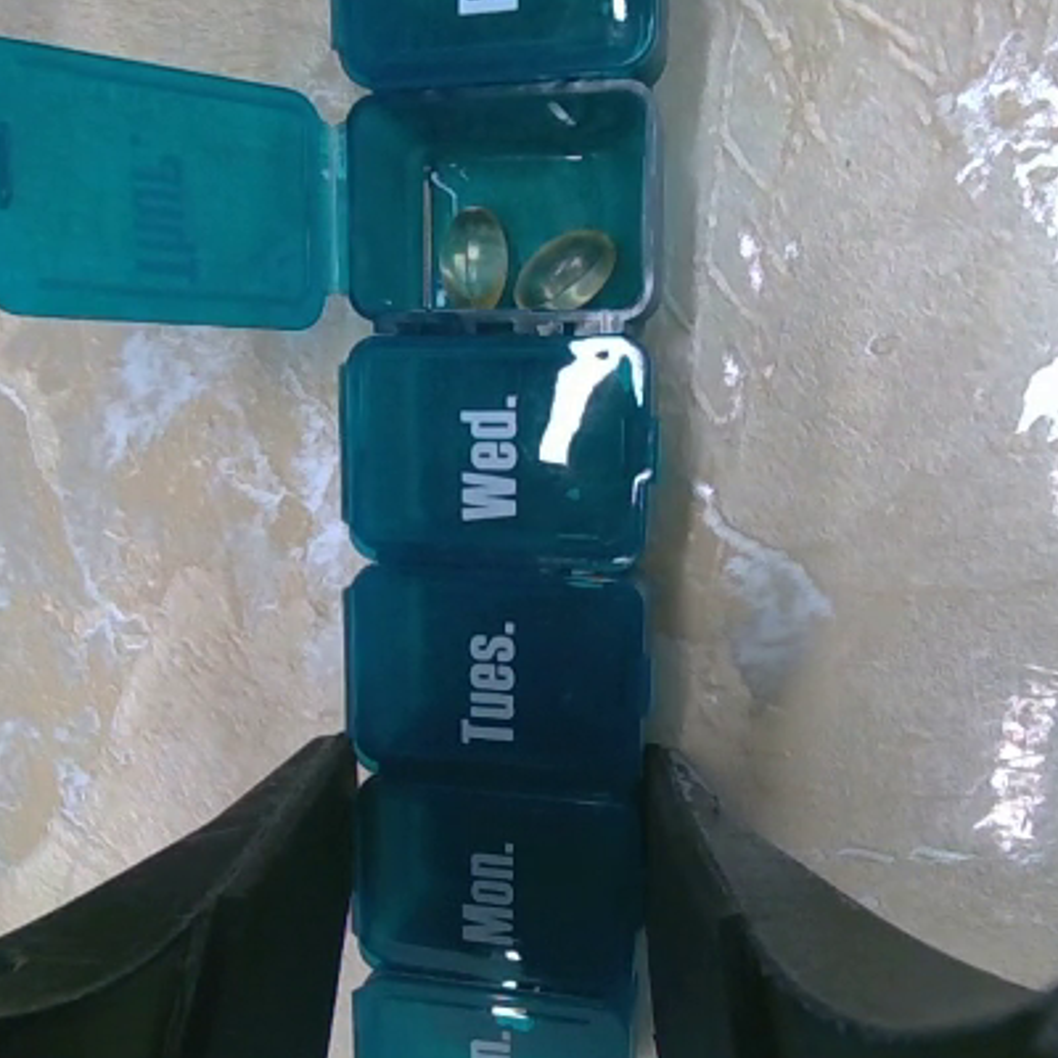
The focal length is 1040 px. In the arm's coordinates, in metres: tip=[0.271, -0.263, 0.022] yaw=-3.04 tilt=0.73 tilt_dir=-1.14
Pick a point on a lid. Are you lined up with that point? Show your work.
Lid: pixel (136, 191)
Spot straight below the gripper: (499, 768)
Gap right in the picture ≈ -0.032 m
Gap up in the picture ≈ 0.074 m
Picture right, in the arm's axes = (cos(yaw), sin(yaw)) = (cos(-3.04), sin(-3.04)) = (-0.995, -0.101)
Picture up, in the arm's axes = (-sin(yaw), cos(yaw)) = (0.101, -0.995)
Move = gap right · picture right + gap up · picture up = -0.032 · (-0.995, -0.101) + 0.074 · (0.101, -0.995) = (0.039, -0.070) m
Goal = tip + move = (0.271, -0.263) + (0.039, -0.070) = (0.310, -0.333) m
Length of the move = √(0.039² + (-0.070)²) = 0.080 m
Lined up (within 0.02 m)? 0.080 ≥ 0.02, so no
